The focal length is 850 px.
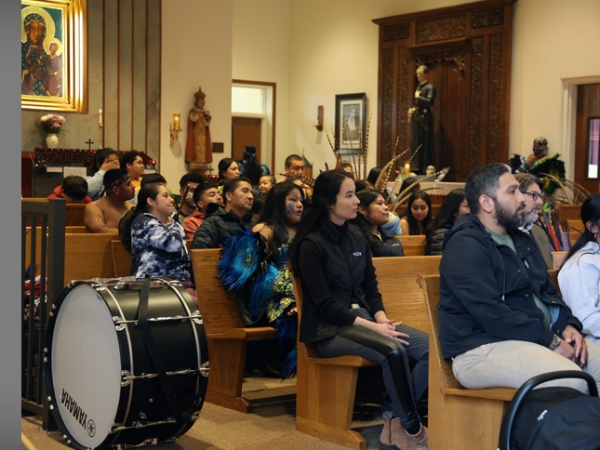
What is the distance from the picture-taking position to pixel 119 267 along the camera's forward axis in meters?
4.82

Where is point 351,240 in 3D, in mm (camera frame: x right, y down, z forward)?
(242, 73, 4003)

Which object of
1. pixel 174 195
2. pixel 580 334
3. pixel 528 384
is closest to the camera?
pixel 528 384

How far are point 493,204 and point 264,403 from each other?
1959mm

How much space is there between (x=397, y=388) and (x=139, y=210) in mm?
1862

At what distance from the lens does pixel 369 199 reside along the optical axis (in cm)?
478

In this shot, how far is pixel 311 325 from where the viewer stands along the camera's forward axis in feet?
12.5

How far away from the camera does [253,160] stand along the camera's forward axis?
10.3 m

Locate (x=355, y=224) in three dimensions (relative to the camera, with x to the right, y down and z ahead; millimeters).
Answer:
(305, -3, 4630)

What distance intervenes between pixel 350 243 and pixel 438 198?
8469mm

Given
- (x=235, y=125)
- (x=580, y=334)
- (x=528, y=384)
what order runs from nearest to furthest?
(x=528, y=384), (x=580, y=334), (x=235, y=125)

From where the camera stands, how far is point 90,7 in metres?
11.6

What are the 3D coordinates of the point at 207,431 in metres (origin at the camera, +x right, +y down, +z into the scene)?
(-0.43, 0.97, 3.97)

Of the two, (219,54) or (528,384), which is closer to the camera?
(528,384)

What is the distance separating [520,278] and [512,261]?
0.07m

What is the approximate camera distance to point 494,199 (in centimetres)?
312

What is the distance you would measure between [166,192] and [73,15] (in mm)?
7804

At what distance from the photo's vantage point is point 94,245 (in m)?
4.81

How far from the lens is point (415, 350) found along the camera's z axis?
364 cm

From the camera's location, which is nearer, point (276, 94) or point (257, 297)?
point (257, 297)

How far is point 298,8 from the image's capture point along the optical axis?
16.3m

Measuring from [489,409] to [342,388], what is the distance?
0.88 metres

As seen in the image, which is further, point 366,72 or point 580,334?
point 366,72
